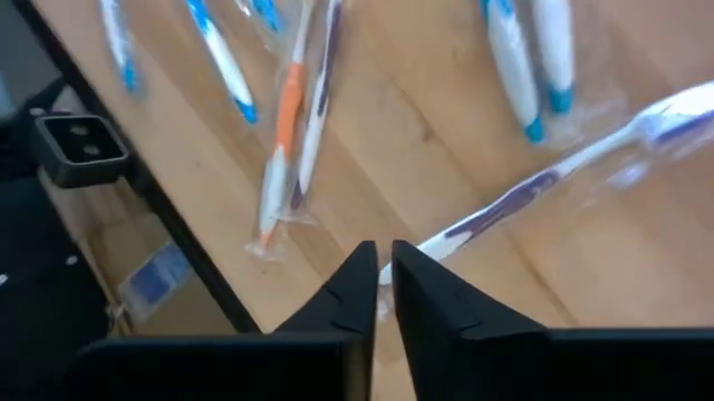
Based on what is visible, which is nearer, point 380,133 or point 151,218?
point 380,133

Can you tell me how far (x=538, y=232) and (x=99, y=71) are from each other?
33.2cm

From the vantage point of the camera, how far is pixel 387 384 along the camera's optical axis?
240 millimetres

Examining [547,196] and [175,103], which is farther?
[175,103]

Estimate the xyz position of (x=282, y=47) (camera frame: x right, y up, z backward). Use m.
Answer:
(-0.043, 0.090, -0.217)

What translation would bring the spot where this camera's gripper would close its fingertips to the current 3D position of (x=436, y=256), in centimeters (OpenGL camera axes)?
(3.5, -1.5, -9.2)

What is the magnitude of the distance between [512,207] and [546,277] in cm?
4.1

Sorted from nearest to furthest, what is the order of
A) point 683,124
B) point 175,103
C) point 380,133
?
point 683,124 < point 380,133 < point 175,103

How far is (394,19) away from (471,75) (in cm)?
5.1

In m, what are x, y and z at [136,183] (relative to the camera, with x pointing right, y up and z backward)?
(-0.173, 0.011, -0.285)

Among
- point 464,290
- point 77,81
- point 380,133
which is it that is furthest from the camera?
point 77,81

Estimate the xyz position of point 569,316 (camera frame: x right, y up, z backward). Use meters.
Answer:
(0.112, -0.063, -0.187)

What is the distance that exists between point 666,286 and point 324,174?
184 mm

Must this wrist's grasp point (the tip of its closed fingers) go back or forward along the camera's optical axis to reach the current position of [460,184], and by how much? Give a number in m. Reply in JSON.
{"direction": "forward", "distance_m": 0.085}

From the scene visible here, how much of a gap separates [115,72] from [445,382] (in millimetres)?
319

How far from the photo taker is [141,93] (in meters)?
0.270

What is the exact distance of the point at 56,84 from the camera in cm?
30.5

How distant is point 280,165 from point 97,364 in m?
0.202

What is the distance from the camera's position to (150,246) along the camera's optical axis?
1.019 feet

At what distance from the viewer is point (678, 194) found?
160 mm

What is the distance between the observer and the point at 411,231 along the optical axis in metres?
0.210

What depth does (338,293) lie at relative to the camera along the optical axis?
71 mm

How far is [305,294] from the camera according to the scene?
0.248m

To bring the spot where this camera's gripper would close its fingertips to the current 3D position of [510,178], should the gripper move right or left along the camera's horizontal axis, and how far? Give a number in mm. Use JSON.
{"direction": "right", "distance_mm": 69}

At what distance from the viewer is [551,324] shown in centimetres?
19.1

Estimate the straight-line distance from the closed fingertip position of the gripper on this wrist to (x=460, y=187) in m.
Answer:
0.100

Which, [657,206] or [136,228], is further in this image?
[136,228]
